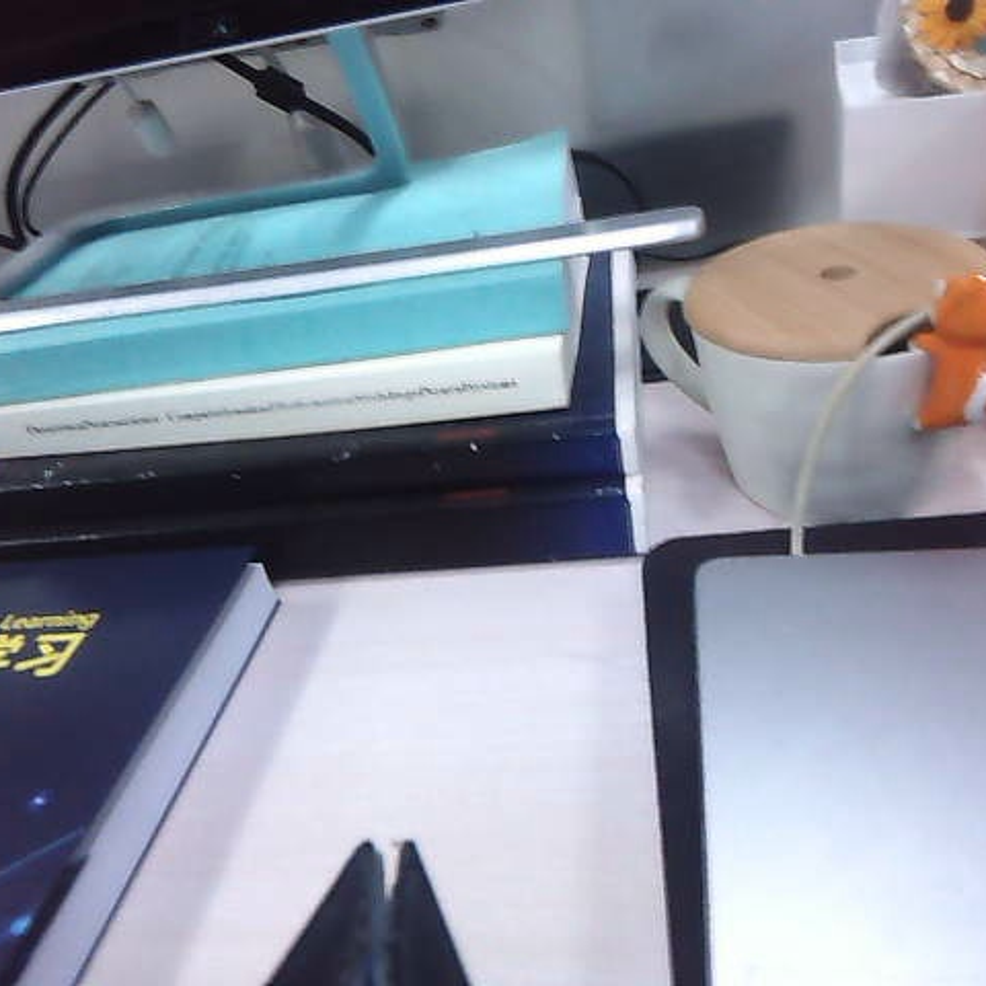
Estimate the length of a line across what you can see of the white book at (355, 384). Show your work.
Real span: about 21.1 cm
Edges: (76, 453), (577, 331)
Apparent span = sqrt((577 - 76)^2 + (453 - 331)^2) = 516 px
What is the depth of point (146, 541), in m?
0.369
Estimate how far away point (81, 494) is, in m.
0.372
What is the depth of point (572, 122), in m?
0.529
